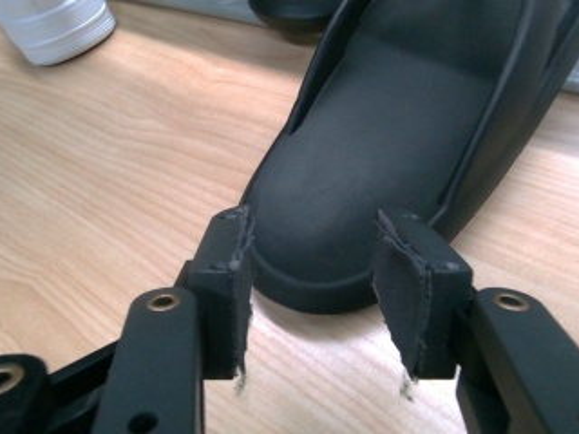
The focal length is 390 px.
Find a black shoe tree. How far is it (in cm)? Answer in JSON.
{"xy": [435, 78], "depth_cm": 18.7}
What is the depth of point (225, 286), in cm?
7.3
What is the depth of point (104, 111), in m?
0.273
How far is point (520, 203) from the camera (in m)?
0.177
